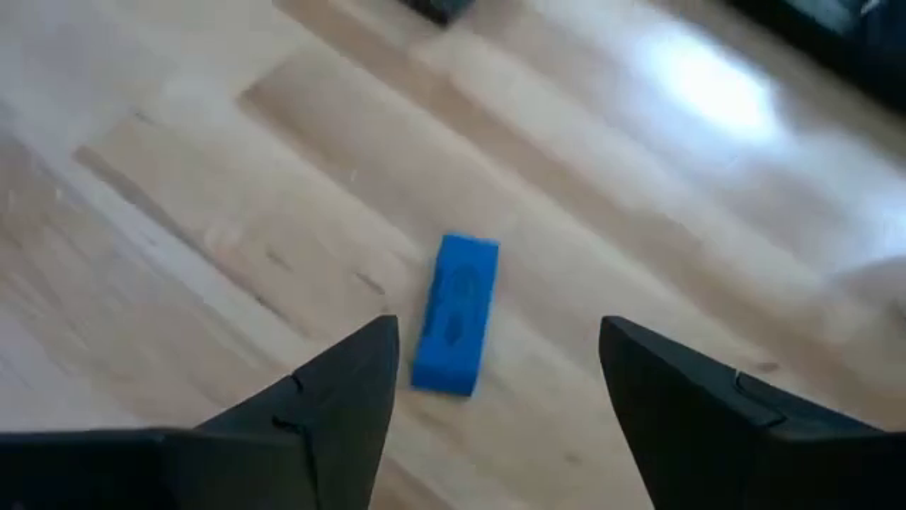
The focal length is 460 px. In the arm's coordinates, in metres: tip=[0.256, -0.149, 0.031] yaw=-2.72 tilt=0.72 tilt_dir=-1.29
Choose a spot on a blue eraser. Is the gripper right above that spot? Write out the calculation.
Blue eraser: pixel (456, 312)
Going straight down, the gripper lands at: (481, 354)
Error right in the image ≈ -0.009 m
Error up in the image ≈ 0.013 m
Image right, in the arm's axes = (cos(yaw), sin(yaw)) = (cos(-2.72), sin(-2.72)) = (-0.912, -0.409)
Image up, in the arm's axes = (-sin(yaw), cos(yaw)) = (0.409, -0.912)
Move = error right * image right + error up * image up = -0.009 * (-0.912, -0.409) + 0.013 * (0.409, -0.912) = (0.014, -0.008) m
New position = tip + move = (0.256, -0.149) + (0.014, -0.008) = (0.270, -0.157) m
Distance to move = sqrt(0.014^2 + (-0.008)^2) = 0.016 m
Lined up (within 0.02 m)? 0.016 < 0.02, so yes
